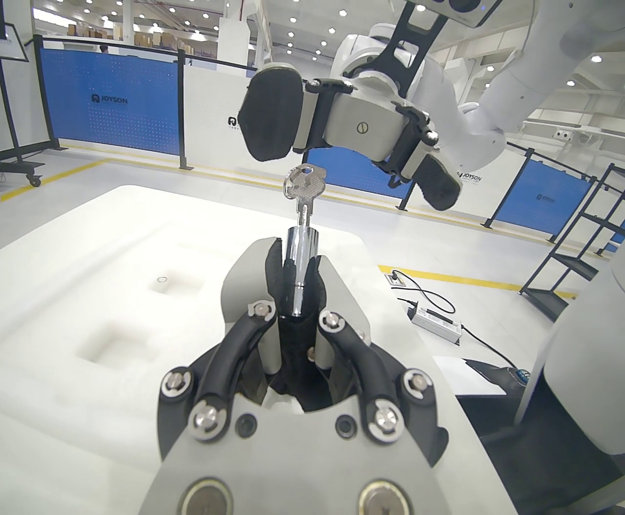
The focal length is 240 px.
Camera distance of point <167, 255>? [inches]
Approx. 12.1 in
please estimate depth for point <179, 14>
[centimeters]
Approx. 399.8 cm
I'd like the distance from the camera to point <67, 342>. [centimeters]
Approx. 17.8 cm
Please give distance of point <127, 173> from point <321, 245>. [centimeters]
Approx. 270.1 cm
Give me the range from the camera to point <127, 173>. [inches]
Approx. 91.5 in
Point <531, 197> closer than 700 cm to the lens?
Yes
